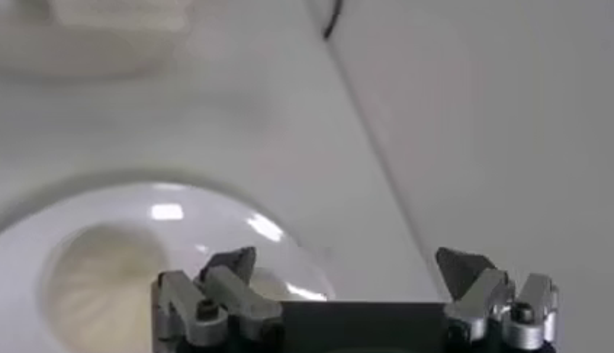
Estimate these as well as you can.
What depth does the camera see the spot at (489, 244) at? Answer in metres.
Roughly 0.488m.
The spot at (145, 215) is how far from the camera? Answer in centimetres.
The camera is 36.7cm from the spot at (145, 215).
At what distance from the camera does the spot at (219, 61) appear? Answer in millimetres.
Roughly 494mm from the viewpoint.
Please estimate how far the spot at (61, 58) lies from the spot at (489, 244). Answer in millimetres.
Estimated: 421mm.
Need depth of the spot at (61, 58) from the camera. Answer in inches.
The camera is 14.2in from the spot at (61, 58).
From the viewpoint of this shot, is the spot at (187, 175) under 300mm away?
no
